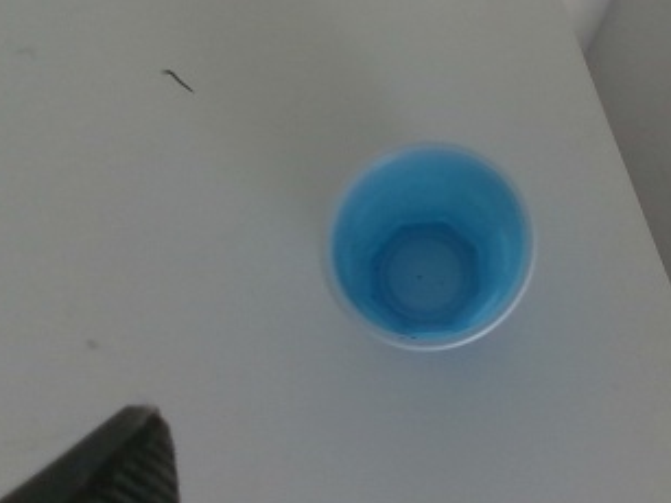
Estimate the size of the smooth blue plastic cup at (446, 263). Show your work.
Actual size ≈ 7.1 cm
Endpoints: (359, 176), (501, 318)
Apparent size = √((501 − 359)² + (318 − 176)²) = 201 px
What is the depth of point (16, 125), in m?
0.425
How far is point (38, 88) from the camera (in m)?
0.429
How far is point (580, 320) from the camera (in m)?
0.408
